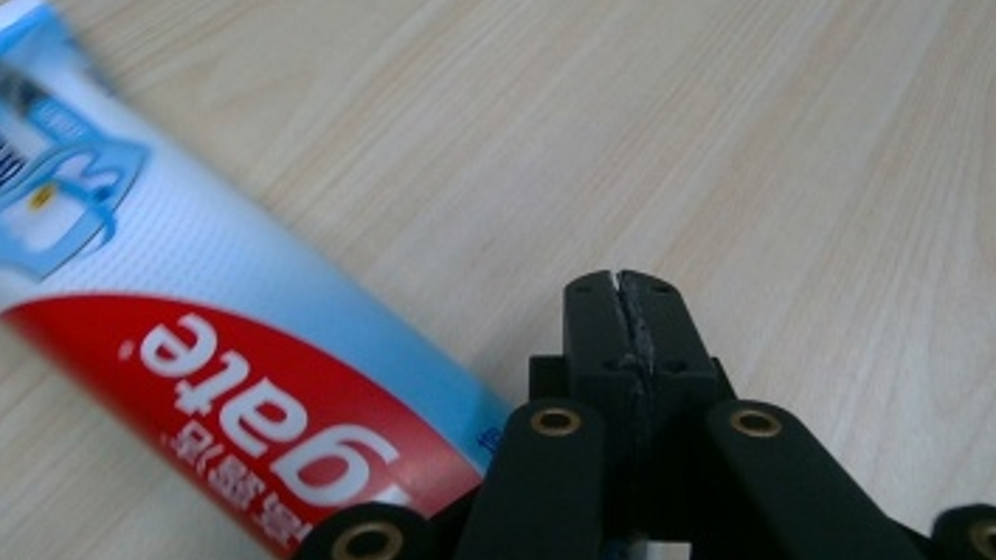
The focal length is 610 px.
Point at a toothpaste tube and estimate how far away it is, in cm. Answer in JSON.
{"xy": [282, 386], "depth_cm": 10.5}
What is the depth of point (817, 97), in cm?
16.8
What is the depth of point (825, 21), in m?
0.183
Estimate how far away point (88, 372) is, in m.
0.108
